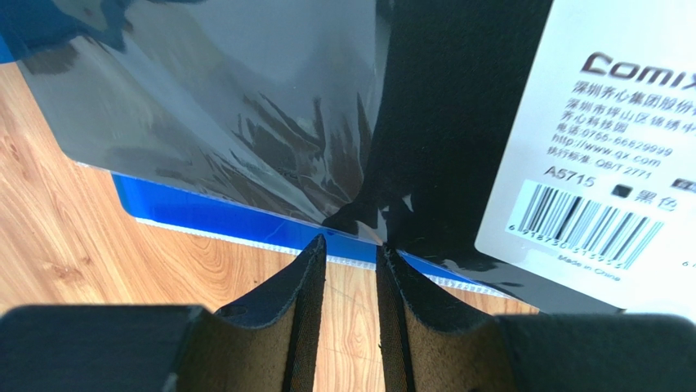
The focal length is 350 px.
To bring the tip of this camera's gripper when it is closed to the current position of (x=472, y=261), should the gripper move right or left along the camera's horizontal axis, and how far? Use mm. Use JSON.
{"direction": "right", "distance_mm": 42}

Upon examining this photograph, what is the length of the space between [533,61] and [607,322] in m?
0.076

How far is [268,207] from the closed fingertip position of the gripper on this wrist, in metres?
0.037

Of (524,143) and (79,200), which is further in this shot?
(79,200)

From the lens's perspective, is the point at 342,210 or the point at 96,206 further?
the point at 96,206

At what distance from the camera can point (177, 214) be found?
173 millimetres

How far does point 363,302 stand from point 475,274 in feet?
0.228

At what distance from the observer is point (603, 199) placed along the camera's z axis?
0.301 ft

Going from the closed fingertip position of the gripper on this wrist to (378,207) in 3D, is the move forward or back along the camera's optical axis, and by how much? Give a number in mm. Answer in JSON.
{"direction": "back", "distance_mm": 22}

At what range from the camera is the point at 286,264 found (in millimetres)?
177

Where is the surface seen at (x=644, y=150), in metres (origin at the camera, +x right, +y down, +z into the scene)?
(0.071, -0.012, 0.084)

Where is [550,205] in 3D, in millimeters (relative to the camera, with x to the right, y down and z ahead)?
(55, 2, 98)

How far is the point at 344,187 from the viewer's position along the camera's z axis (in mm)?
128

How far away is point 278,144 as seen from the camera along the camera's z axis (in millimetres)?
131

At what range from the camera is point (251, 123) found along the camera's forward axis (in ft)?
0.429

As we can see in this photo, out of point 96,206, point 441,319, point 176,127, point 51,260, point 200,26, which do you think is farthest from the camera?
point 51,260

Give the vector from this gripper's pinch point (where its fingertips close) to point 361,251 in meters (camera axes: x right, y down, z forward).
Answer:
(0.004, 0.004, 0.004)

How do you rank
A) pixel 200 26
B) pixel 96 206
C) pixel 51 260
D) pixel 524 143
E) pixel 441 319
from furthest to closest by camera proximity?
pixel 51 260
pixel 96 206
pixel 200 26
pixel 524 143
pixel 441 319

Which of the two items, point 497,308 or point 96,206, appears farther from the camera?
point 96,206

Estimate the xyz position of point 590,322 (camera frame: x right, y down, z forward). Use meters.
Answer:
(0.022, 0.012, 0.033)

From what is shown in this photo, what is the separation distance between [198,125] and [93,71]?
50mm

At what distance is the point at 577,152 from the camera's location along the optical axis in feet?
0.295

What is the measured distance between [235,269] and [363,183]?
0.102 m

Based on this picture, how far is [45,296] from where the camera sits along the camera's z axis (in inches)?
10.19

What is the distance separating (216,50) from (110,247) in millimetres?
153

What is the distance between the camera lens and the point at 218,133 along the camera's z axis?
136mm
